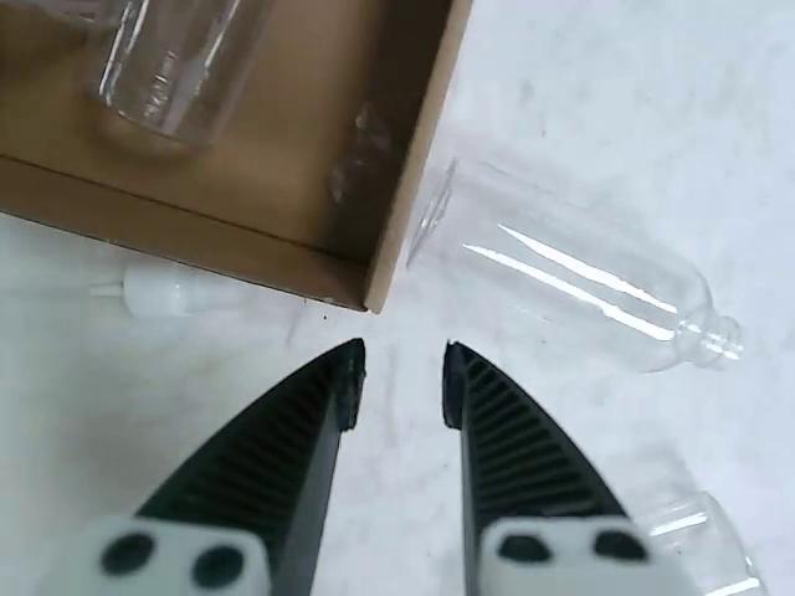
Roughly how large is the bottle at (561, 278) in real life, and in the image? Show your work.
True size ≈ 12.8 cm
Edge pixels: (423, 216), (737, 359)
Apparent size = sqrt((737 - 423)^2 + (359 - 216)^2) = 345 px
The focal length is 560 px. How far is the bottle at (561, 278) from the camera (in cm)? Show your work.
Depth = focal length * true size / apparent size = 560 * 12.8 / 345 = 20.8 cm
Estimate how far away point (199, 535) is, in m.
0.075
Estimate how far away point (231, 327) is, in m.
0.221
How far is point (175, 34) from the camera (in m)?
0.184
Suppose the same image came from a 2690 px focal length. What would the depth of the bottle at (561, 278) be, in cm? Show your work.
Depth = focal length * true size / apparent size = 2690 * 12.8 / 345 = 99.8 cm
